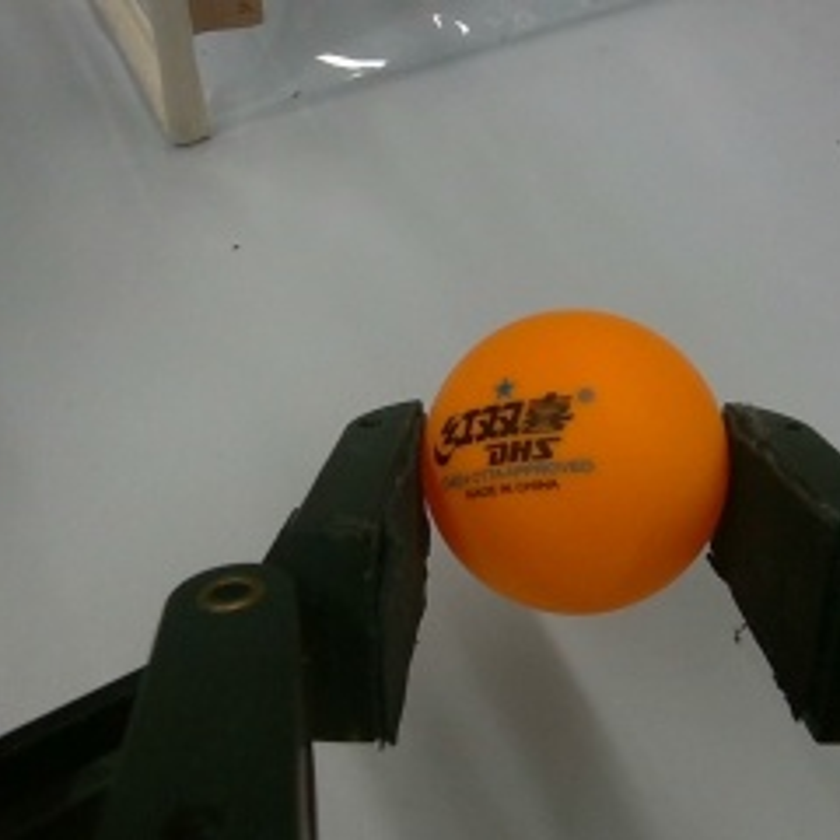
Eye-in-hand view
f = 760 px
- object width the orange ball at (x=575, y=446) (centimeters): 3.1
